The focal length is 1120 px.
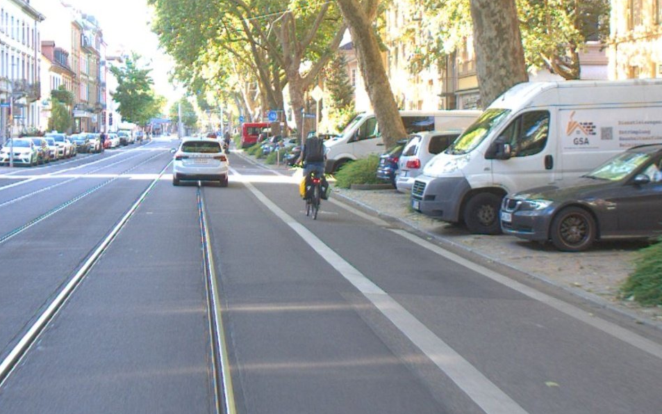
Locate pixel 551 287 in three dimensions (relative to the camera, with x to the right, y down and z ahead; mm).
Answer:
(2390, 831, 12639)

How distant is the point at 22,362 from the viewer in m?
7.75

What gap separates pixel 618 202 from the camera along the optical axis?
1625 cm

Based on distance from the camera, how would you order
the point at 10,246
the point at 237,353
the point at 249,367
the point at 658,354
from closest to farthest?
the point at 249,367 < the point at 237,353 < the point at 658,354 < the point at 10,246

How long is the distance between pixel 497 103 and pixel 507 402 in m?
13.1

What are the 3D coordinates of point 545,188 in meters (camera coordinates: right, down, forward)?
(3.08, -0.26, 16.61)

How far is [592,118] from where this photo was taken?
740 inches

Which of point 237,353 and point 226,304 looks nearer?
point 237,353

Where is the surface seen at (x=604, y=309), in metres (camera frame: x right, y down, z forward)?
(2.59, 0.92, 11.06)

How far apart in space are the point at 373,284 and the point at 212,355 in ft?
14.2

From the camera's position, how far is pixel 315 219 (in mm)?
21611

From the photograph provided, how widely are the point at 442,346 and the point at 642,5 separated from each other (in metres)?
37.9

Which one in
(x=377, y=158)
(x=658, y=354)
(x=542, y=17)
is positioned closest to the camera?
(x=658, y=354)

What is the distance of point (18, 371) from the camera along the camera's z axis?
7363mm

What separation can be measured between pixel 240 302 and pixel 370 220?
37.9 ft

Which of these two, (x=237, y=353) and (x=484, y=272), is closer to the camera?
(x=237, y=353)

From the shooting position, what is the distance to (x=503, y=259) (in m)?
15.4

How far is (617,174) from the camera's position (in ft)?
54.3

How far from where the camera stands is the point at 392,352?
8.28 meters

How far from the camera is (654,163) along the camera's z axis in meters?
17.7

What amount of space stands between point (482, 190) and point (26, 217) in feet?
28.1

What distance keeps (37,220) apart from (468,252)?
817 centimetres

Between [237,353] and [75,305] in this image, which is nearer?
[237,353]
